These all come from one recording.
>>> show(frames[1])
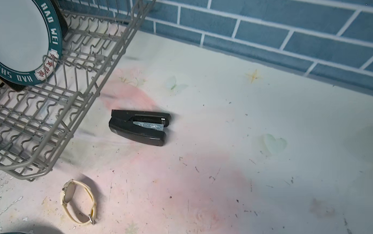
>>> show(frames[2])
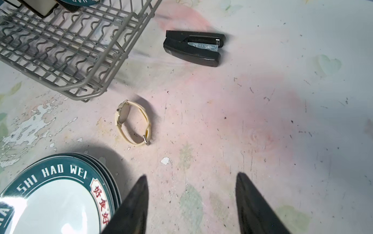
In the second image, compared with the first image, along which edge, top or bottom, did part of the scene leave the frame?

Top.

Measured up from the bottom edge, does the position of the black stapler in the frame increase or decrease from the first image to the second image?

Increase.

